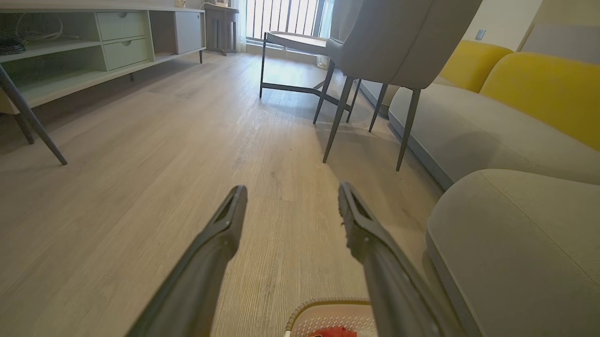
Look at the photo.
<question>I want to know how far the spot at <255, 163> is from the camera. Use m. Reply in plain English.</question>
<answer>The spot at <255, 163> appears at a camera distance of 1.02 m.</answer>
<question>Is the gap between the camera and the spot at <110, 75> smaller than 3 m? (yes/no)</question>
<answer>Yes.</answer>
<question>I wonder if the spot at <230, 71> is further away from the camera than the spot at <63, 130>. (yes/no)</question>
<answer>Yes.</answer>
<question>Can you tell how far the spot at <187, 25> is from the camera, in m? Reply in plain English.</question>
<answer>The distance from the camera to the spot at <187, 25> comes out to 1.91 m.</answer>
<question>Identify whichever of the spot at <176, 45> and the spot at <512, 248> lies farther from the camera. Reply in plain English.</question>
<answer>Depth comparison of the spot at <176, 45> and the spot at <512, 248>: the farther is the spot at <176, 45>.</answer>
